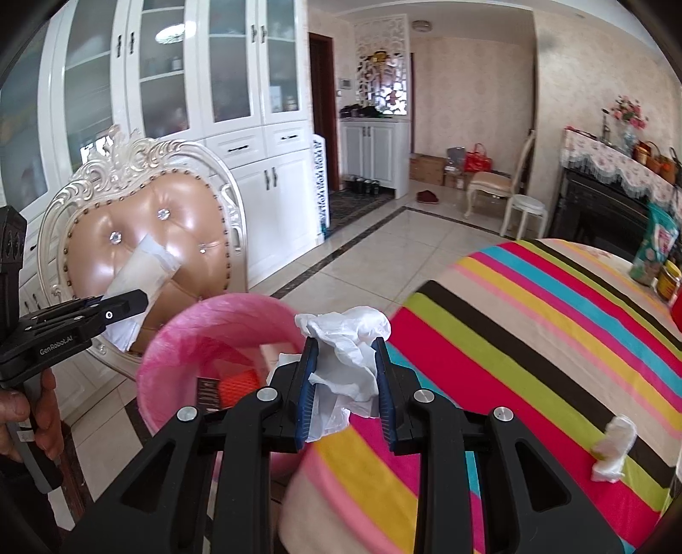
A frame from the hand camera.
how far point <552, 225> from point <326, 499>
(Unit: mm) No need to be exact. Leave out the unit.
2631
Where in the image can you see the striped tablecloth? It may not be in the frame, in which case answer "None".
<533, 324>
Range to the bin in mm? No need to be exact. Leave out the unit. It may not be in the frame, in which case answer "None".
336
